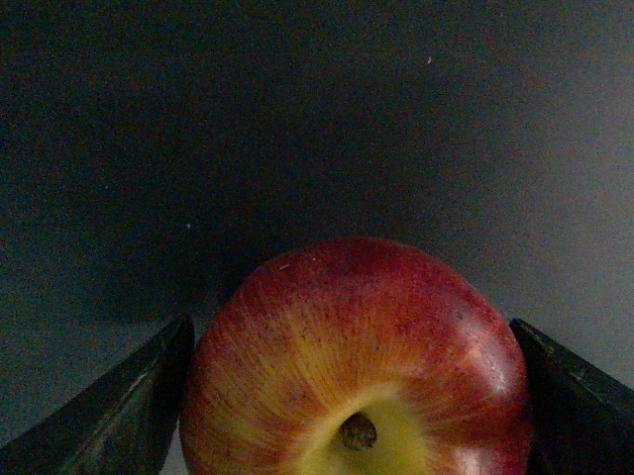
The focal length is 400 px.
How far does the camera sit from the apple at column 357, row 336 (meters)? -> approximately 0.072 m
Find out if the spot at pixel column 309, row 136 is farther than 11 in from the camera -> no
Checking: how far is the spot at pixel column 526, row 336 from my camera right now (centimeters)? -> approximately 9.1 cm
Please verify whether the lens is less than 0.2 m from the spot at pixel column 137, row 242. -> yes
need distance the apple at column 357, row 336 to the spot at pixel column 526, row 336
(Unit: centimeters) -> approximately 4.5 cm
